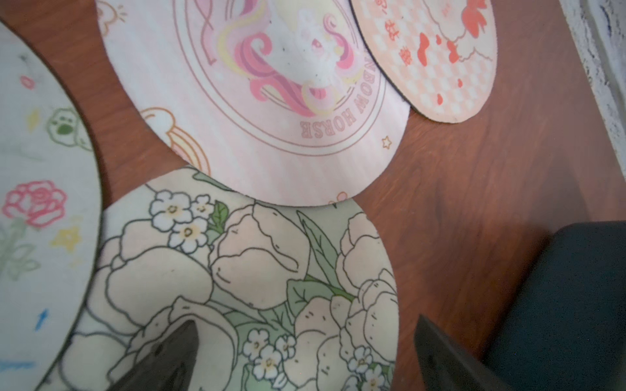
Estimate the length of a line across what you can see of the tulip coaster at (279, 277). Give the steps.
True span ≈ 14.8 cm
Edge pixels: (93, 279), (393, 279)
Apparent span = 393 - 93 = 300 px
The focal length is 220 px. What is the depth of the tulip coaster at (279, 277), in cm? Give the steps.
Distance = focal length · true span / apparent span = 220 · 14.8 / 300 = 10.9 cm
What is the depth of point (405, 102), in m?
0.153
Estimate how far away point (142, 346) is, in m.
0.086
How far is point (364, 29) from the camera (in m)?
0.139
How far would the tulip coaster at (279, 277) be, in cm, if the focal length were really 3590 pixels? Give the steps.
Distance = focal length · true span / apparent span = 3590 · 14.8 / 300 = 177.1 cm
